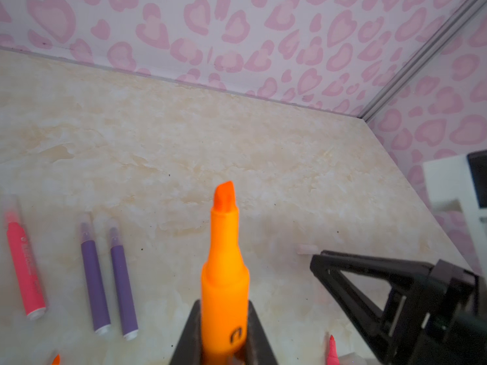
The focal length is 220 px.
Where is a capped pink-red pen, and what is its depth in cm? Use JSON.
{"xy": [25, 266], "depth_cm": 23.2}
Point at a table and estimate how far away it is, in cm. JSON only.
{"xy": [153, 145], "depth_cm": 39.4}
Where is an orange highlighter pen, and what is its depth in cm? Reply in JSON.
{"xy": [223, 242], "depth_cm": 6.3}
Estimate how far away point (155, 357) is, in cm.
23.8
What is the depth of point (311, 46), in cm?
55.5
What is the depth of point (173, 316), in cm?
26.4
